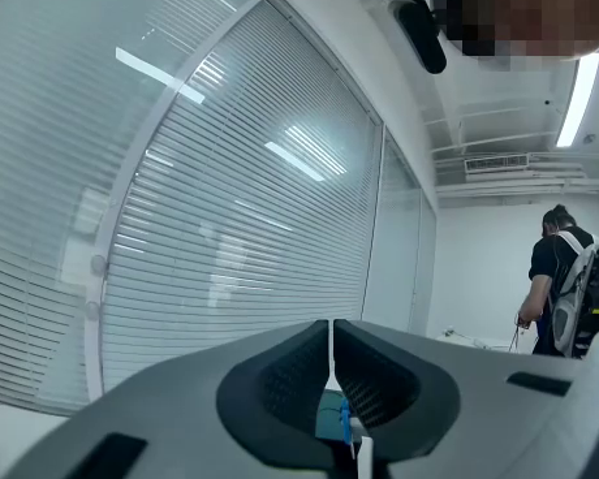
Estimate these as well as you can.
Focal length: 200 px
Query: Say which is nearer to the lens: the point at (x=419, y=128) or the point at (x=326, y=48).
Result: The point at (x=326, y=48).
Query: Taking the point at (x=163, y=188) as the closer one, how much farther is the point at (x=324, y=279)?
Result: ~41 centimetres.
Query: Which has more distance from the camera: the point at (x=460, y=109) or the point at (x=451, y=203)?
Result: The point at (x=451, y=203).
